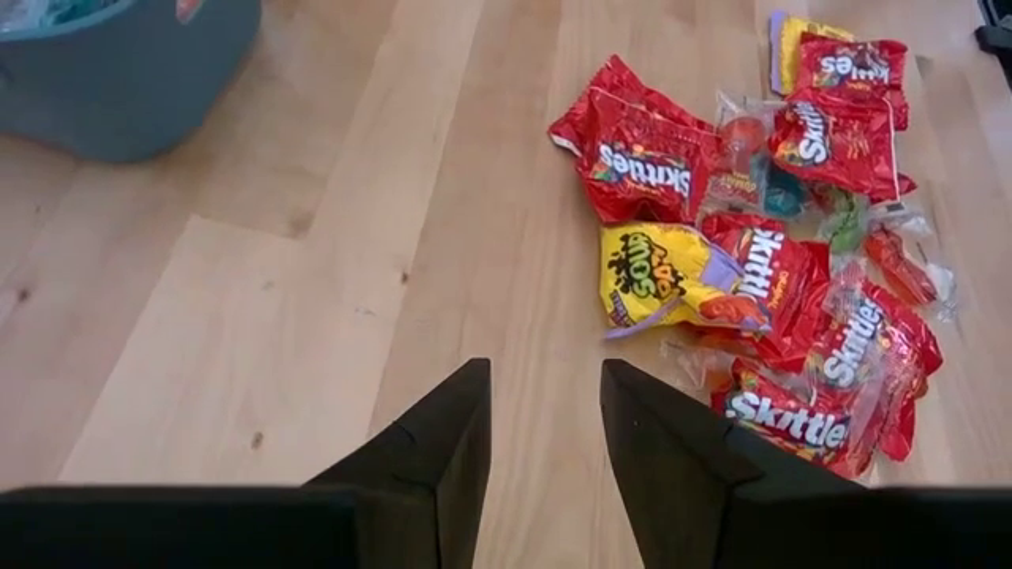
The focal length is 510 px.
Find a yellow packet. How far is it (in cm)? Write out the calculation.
Location: (669, 274)
Edges: (599, 281), (742, 275)
Apparent size = sqrt((742 - 599)**2 + (281 - 275)**2) = 143 px
True size ~ 6.3 cm
Depth = focal length * true size / apparent size = 510 * 6.3 / 143 = 22.5 cm
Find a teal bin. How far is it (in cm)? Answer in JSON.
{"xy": [114, 78], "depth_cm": 16.7}
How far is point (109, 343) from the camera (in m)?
0.186
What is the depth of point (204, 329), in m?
0.195
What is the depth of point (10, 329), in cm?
18.0
